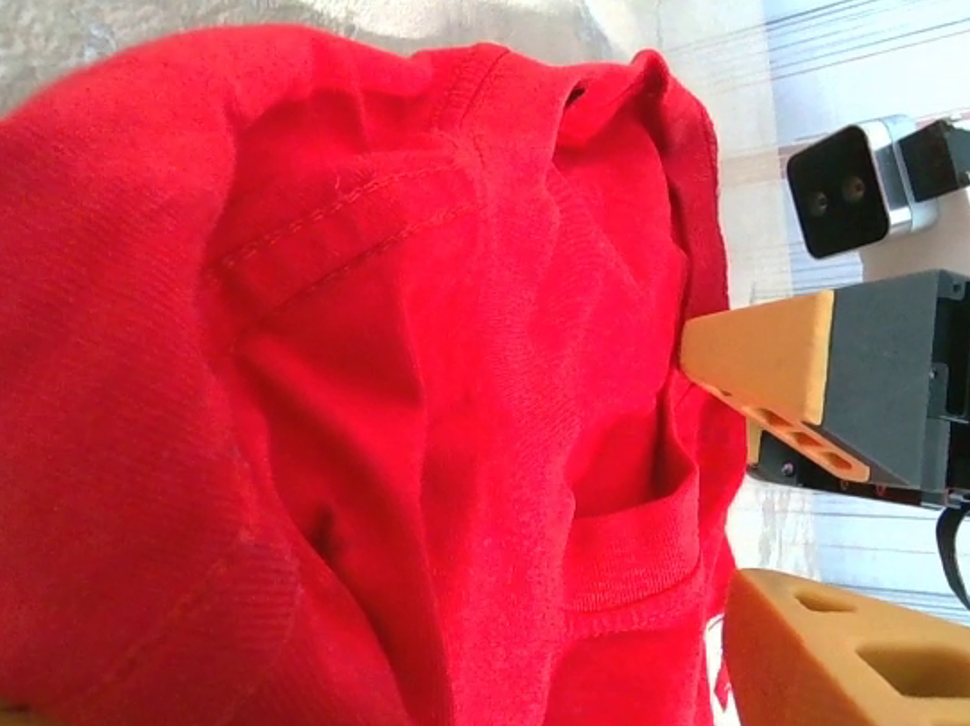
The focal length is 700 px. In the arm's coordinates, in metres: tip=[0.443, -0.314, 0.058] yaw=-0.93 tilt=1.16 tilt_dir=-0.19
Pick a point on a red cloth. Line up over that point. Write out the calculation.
Red cloth: at (332, 459)
Going straight down, the gripper lands at: (451, 598)
Error right in the image ≈ -0.020 m
Error up in the image ≈ 0.019 m
Image right, in the arm's axes = (cos(yaw), sin(yaw)) = (cos(-0.93), sin(-0.93)) = (0.598, -0.802)
Image up, in the arm's axes = (-sin(yaw), cos(yaw)) = (0.802, 0.598)
Move = error right × image right + error up × image up = -0.020 × (0.598, -0.802) + 0.019 × (0.802, 0.598) = (0.003, 0.027) m
New position = tip + move = (0.443, -0.314) + (0.003, 0.027) = (0.446, -0.287) m
Distance to move = √(0.003² + 0.027²) = 0.027 m
Lined up to begin with (within 0.02 m)? 0.027 ≥ 0.02, so no
